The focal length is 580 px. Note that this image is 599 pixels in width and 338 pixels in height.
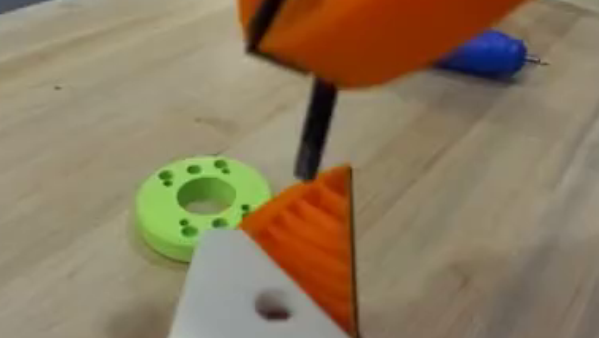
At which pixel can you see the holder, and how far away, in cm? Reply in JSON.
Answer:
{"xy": [162, 207], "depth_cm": 38.4}

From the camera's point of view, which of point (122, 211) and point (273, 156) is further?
point (273, 156)

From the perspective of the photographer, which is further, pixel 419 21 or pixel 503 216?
pixel 503 216

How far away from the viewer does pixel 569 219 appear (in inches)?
17.00

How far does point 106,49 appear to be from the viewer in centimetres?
57.8

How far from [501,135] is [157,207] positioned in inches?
12.29

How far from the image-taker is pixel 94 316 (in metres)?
0.338

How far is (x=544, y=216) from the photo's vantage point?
1.421ft

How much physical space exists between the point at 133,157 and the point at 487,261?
0.272 metres

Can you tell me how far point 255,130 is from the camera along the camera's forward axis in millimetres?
493

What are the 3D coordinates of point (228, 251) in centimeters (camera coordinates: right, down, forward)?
(-2.0, 2.3, 16.6)

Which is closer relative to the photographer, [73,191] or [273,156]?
[73,191]

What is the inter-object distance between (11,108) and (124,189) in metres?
0.141

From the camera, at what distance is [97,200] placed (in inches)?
16.23

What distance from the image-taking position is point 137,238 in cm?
38.7

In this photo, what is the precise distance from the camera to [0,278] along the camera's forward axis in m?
0.356

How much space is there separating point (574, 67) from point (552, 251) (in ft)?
1.061

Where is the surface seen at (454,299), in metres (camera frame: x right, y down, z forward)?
(0.099, 0.084, 0.364)
